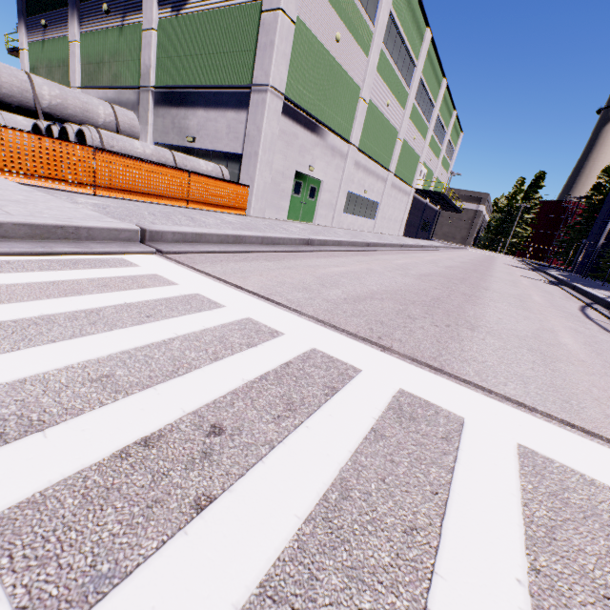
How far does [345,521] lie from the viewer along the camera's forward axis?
1.10m

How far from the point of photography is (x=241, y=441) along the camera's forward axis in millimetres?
1350

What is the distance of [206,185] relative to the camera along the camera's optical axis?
1127cm

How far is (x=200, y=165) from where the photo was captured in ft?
40.3

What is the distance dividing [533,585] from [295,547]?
81 cm

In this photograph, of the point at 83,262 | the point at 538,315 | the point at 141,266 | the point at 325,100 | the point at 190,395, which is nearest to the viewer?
the point at 190,395

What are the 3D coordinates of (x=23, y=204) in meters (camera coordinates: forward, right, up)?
(4.25, -3.93, 1.40)

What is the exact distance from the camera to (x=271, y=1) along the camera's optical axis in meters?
11.5

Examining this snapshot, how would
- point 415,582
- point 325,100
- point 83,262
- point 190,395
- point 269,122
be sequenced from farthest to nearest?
1. point 325,100
2. point 269,122
3. point 83,262
4. point 190,395
5. point 415,582

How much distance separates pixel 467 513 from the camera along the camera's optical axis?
1236 mm

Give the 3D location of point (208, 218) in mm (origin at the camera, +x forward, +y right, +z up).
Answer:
(9703, -3078, 2744)

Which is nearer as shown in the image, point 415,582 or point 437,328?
point 415,582

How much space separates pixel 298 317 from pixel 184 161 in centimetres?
1128

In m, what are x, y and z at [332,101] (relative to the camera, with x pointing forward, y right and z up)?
(16.05, 1.43, 10.71)

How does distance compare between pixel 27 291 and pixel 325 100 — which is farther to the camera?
pixel 325 100

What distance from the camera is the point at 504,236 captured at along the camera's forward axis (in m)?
63.2

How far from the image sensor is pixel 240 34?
12672 mm

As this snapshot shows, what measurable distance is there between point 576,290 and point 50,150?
18.1 m

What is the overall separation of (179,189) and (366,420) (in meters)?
11.0

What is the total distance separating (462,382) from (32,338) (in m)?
2.89

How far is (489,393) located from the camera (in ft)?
7.76

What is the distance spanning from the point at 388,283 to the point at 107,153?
8.43 meters

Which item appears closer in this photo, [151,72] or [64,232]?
[64,232]
